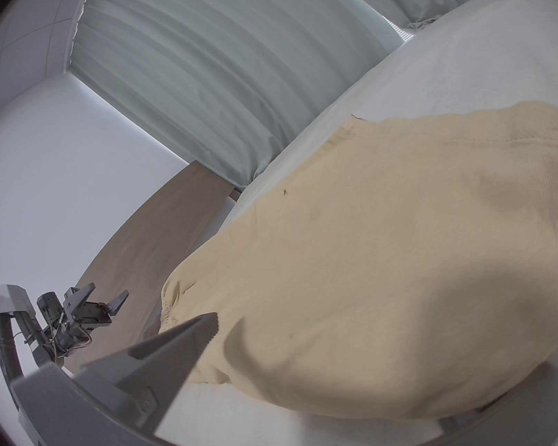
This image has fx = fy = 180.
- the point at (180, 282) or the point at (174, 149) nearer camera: The point at (180, 282).
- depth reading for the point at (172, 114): 1071 mm.
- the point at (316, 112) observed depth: 922 mm.
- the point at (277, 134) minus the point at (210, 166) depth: -245 mm.
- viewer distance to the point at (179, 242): 968 mm.
